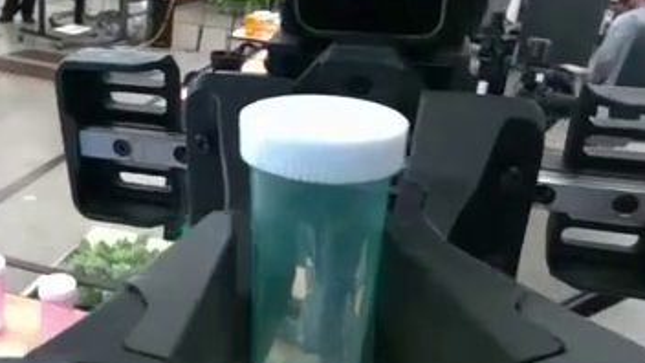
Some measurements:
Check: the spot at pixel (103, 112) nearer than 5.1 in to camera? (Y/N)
N

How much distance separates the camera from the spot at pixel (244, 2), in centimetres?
181.6 cm

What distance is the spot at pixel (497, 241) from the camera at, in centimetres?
14.6 cm

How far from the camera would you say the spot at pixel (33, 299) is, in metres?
0.520 m

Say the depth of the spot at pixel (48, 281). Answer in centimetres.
42.9 cm

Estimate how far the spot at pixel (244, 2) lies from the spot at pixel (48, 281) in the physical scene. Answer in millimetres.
1527 mm

